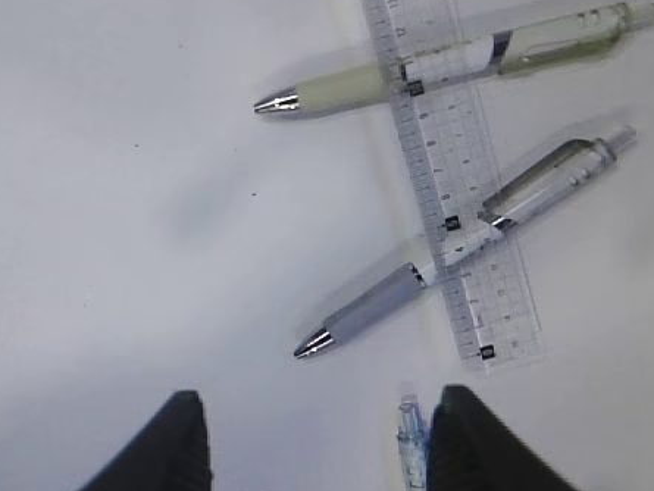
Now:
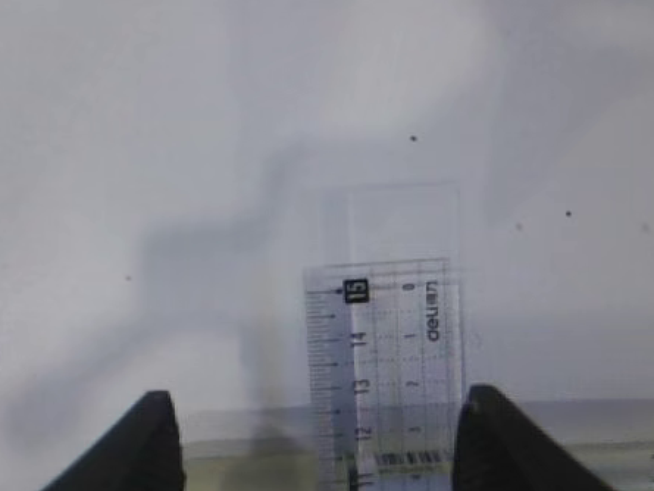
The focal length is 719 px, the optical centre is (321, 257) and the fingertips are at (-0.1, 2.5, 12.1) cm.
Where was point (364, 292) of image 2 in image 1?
out of view
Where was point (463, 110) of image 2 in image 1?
out of view
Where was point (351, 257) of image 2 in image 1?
out of view
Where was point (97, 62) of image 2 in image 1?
out of view
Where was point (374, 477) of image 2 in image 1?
[412, 55]
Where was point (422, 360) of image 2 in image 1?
out of view
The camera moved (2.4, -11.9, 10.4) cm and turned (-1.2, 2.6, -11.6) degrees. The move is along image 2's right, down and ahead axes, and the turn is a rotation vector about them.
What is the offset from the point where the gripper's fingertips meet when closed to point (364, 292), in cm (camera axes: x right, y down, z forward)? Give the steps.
Same point in image 1: out of view, so can't triangulate
Estimated depth ≈ 15.2 cm
Right of the camera = (x - centre x) * depth / focal length = (364 - 321) * 15.2 / 719 = 0.9 cm
Down from the camera = (y - centre y) * depth / focal length = (292 - 257) * 15.2 / 719 = 0.7 cm
From the fingertips = (right, down, depth) - fingertips = (0.9, 0.7, 15.2) - (-0.1, 2.5, 12.1) = (1.0, -1.8, 3.1) cm
Between the fingers? no
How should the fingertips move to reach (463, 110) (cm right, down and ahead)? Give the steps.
Same point in image 1: out of view, so can't triangulate
Estimated depth ≈ 15.5 cm
Right of the camera = (x - centre x) * depth / focal length = (463 - 321) * 15.5 / 719 = 3.1 cm
Down from the camera = (y - centre y) * depth / focal length = (110 - 257) * 15.5 / 719 = -3.2 cm
From the fingertips = (right, down, depth) - fingertips = (3.1, -3.2, 15.5) - (-0.1, 2.5, 12.1) = (3.2, -5.7, 3.4) cm
Between the fingers? no
